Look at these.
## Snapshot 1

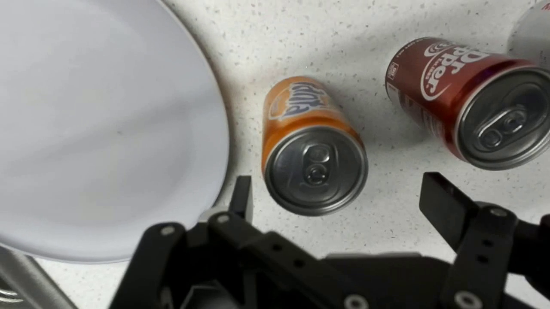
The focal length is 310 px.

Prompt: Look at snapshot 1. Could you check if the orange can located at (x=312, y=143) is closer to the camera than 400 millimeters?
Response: Yes.

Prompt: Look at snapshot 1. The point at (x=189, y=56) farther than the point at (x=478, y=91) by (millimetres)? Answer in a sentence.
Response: The distance from the camera to the point at (x=189, y=56) exceeds that to the point at (x=478, y=91) by 76 millimeters.

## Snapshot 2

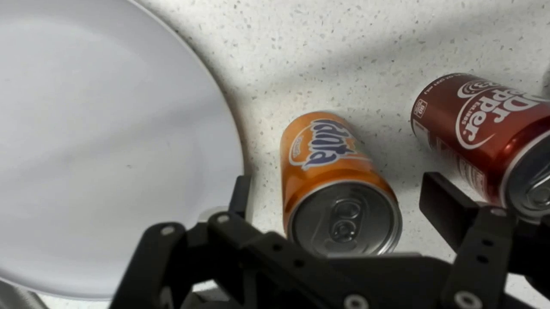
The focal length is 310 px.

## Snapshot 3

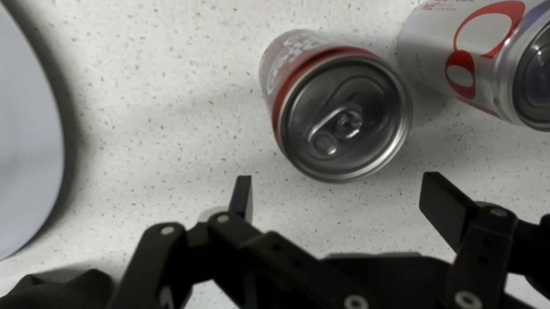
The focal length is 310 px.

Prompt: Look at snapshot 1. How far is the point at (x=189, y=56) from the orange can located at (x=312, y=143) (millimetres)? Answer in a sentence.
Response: The actual distance between the point at (x=189, y=56) and the orange can located at (x=312, y=143) is close to 122 millimeters.

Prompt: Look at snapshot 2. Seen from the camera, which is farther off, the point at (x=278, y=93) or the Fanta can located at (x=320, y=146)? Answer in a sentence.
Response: Of the point at (x=278, y=93) and the Fanta can located at (x=320, y=146), the more distant from the viewpoint is the point at (x=278, y=93).

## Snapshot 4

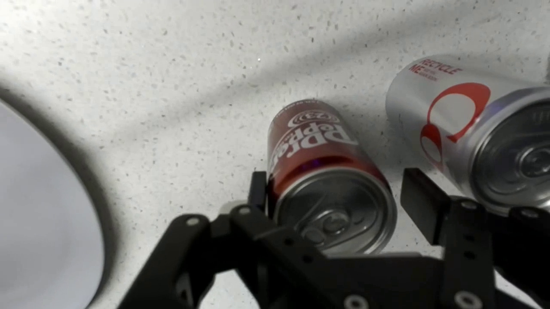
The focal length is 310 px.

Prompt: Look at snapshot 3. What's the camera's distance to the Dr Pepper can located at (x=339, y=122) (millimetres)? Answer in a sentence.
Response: The Dr Pepper can located at (x=339, y=122) has a depth from the camera of 124 millimeters.

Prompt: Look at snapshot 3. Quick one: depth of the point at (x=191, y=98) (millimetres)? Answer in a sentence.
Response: In camera coordinates, the point at (x=191, y=98) has a depth of 215 millimeters.

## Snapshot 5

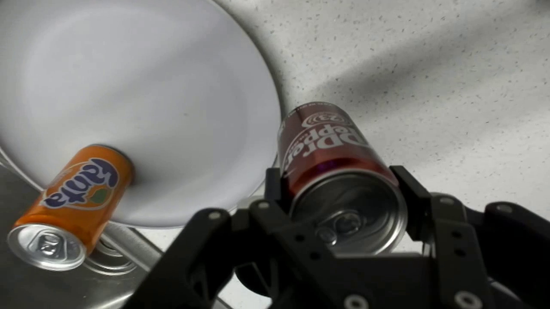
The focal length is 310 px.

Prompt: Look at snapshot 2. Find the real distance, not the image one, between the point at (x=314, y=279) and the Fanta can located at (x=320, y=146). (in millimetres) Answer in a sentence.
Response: The vector from the point at (x=314, y=279) to the Fanta can located at (x=320, y=146) has a length of 102 millimeters.

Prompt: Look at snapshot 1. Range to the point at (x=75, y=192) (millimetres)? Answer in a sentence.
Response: The point at (x=75, y=192) appears at a camera distance of 276 millimeters.

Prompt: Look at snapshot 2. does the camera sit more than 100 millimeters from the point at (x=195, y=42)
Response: Yes.

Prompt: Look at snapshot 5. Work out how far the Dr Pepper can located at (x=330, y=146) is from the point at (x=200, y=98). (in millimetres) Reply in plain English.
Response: Straight-line distance, the Dr Pepper can located at (x=330, y=146) to the point at (x=200, y=98): 175 millimeters.

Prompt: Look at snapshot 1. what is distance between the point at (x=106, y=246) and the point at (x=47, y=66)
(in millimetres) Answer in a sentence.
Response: The vector from the point at (x=106, y=246) to the point at (x=47, y=66) has a length of 167 millimeters.

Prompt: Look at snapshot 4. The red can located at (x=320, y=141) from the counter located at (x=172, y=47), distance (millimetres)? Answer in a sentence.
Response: In the real scene, the red can located at (x=320, y=141) and the counter located at (x=172, y=47) are separated by 119 millimeters, point to point.

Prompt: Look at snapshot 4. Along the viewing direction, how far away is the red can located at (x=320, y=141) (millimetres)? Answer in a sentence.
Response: Seen from the camera, the red can located at (x=320, y=141) lies at a depth of 151 millimeters.

